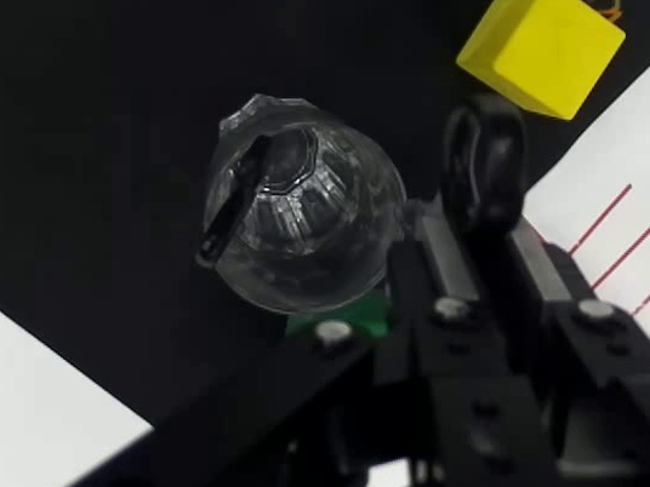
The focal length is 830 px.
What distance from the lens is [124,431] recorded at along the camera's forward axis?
46.9 cm

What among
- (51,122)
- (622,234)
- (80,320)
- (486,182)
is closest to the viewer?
(486,182)

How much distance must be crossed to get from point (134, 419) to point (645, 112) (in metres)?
0.332

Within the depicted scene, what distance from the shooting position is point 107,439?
46.9 cm

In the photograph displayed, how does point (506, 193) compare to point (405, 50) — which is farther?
point (405, 50)

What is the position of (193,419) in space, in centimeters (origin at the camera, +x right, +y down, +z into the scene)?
(-1.6, 2.1, 10.3)

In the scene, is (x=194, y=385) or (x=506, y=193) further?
(x=194, y=385)

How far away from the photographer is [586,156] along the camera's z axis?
0.464 metres

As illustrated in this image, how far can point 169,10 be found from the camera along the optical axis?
15.59 inches

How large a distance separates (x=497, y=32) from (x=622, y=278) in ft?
0.601

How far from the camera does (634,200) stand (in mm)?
479

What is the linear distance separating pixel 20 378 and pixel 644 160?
36.4cm

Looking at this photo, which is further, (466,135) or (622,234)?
(622,234)

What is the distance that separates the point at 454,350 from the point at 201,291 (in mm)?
342

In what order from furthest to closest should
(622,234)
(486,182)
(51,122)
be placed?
1. (622,234)
2. (51,122)
3. (486,182)

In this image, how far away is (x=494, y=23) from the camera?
40.5 centimetres

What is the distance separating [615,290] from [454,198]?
360mm

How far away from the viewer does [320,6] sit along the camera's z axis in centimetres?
40.8

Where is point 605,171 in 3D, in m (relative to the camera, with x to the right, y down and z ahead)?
(0.159, -0.041, 0.469)

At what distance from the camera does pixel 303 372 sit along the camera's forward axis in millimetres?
114

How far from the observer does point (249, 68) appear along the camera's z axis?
1.353 ft

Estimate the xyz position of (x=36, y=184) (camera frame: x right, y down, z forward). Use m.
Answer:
(-0.144, -0.030, 0.413)
